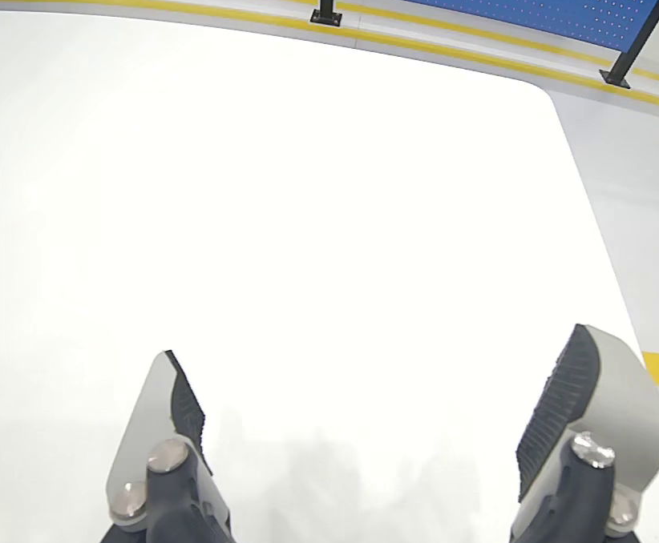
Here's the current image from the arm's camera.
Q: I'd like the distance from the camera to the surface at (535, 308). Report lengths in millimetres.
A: The surface at (535, 308) sits about 238 millimetres away.
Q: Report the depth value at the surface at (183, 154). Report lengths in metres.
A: About 0.319 metres from the camera.
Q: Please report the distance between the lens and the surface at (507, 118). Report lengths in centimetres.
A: About 38.4 centimetres from the camera.
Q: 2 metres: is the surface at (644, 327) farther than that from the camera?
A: No
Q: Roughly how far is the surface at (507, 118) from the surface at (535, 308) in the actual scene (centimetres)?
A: Straight line: 23.7 centimetres.
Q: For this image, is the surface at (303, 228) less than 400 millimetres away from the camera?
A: Yes
